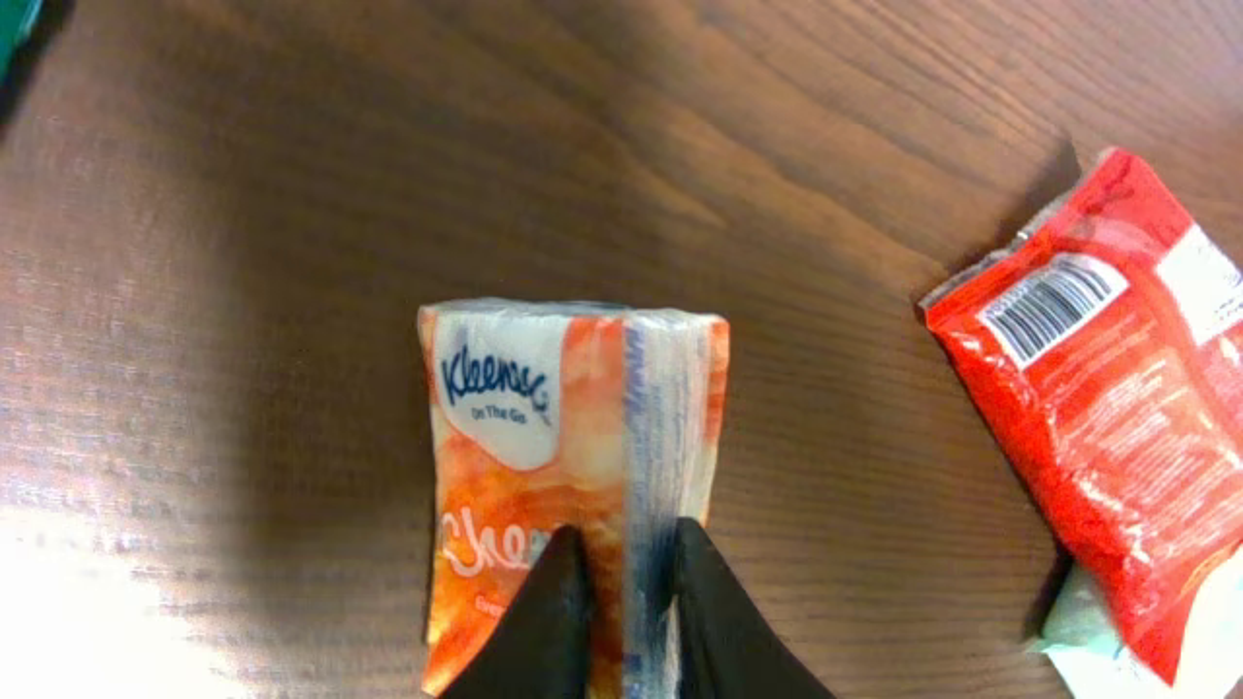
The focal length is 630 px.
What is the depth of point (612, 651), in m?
0.086
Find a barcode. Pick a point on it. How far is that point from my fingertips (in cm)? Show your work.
Where the fingertips would meet: pixel (614, 578), depth ≈ 9.5 cm
Barcode: pixel (1059, 298), depth ≈ 19.1 cm
Forward = object depth - fingertip depth = 19.1 - 9.5 = 9.6 cm
Right of the fingertips ≈ 13.6 cm
Down from the fingertips ≈ -5.0 cm
Straight-line distance = sqrt(forward^2 + right^2 + down^2) = sqrt(9.6^2 + 13.6^2 + (-5.0)^2) = 17.4 cm
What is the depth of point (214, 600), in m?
0.106
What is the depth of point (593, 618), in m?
0.088
